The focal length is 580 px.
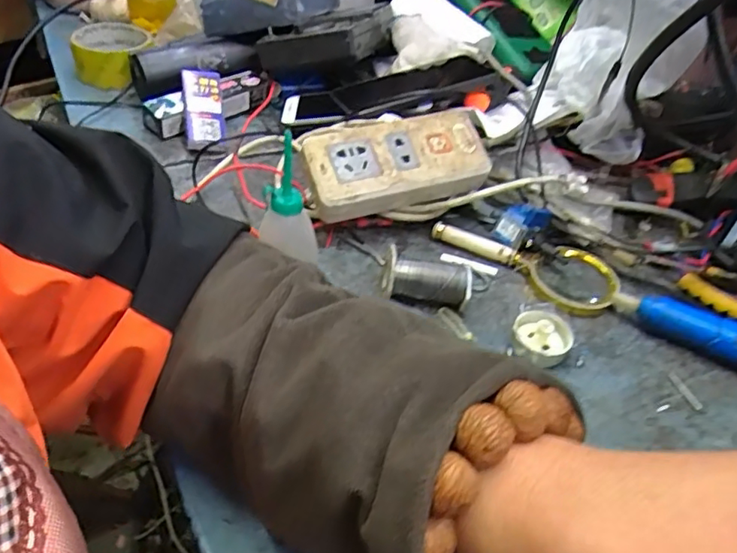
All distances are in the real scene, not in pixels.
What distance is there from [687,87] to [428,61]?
10.75 inches

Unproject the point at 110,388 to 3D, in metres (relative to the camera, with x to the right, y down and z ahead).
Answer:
(-0.137, 0.060, 0.304)

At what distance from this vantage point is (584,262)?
1.588 ft

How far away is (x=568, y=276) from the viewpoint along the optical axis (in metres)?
0.47

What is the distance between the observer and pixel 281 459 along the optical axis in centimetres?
20.9

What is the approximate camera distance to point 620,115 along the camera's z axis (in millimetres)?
531

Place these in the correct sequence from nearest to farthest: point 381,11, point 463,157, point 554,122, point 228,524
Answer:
1. point 228,524
2. point 463,157
3. point 554,122
4. point 381,11

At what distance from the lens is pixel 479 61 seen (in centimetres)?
63.9

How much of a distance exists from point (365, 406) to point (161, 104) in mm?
481

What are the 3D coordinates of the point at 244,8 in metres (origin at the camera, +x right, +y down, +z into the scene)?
(-0.130, -0.280, 0.600)

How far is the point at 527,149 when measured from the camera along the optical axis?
21.83 inches

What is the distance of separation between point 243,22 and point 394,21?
6.66 inches

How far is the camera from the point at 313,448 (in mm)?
195

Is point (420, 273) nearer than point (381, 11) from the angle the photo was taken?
Yes

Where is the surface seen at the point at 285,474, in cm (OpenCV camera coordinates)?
(-3.0, 7.2, 20.8)

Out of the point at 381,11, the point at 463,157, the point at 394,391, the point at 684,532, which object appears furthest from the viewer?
the point at 381,11

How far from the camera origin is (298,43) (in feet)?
1.94

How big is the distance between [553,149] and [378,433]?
1.474 ft

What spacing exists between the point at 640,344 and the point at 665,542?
318mm

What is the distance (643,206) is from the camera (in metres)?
0.53

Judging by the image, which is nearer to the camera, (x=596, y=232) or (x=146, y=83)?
(x=596, y=232)

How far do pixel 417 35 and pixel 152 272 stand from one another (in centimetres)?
48.2

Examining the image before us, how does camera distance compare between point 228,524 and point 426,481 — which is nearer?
point 426,481
